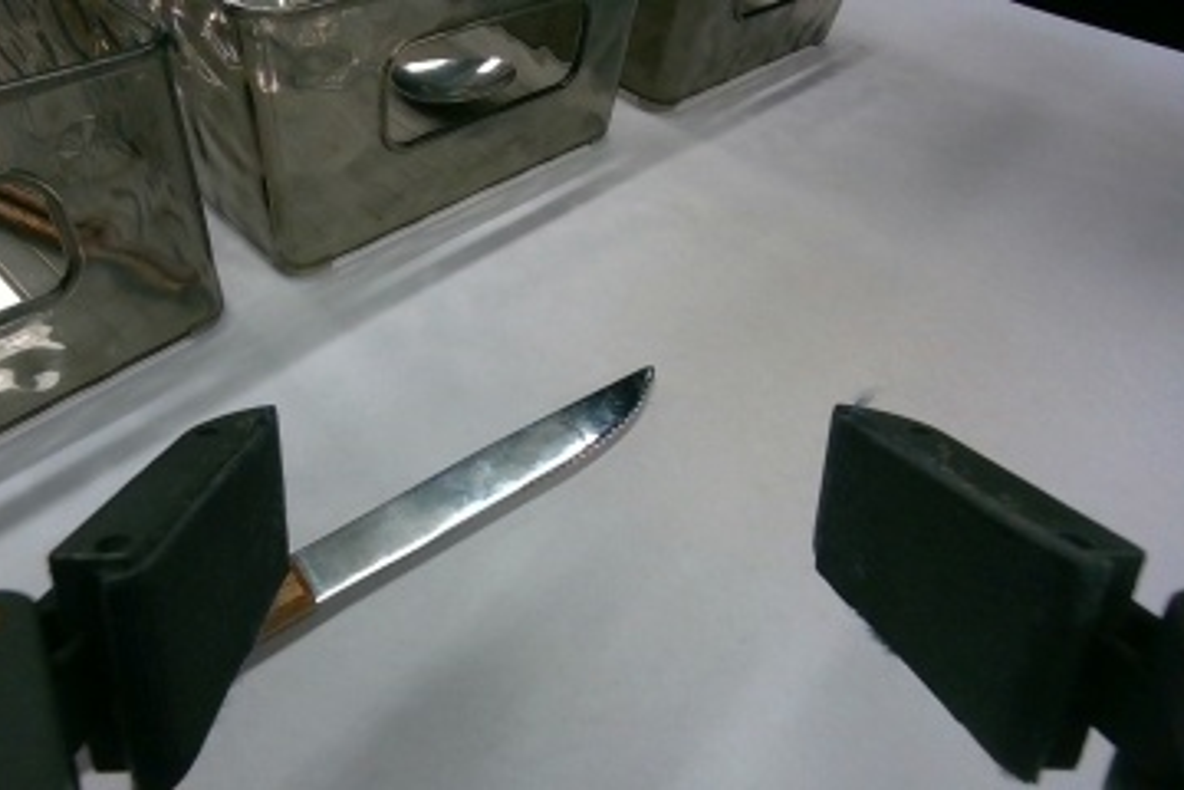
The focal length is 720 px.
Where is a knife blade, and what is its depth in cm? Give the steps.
Pixel: (386, 538)
Opposite edges: (439, 475), (469, 526)
Apparent size = sqrt((469 - 439)^2 + (526 - 475)^2) = 59 px
Physical size: about 1.4 cm
Distance from the camera = focal length * physical size / apparent size = 720 * 1.4 / 59 = 17.1 cm
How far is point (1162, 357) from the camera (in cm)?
22.8
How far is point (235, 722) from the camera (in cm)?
13.2
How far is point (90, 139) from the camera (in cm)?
14.2
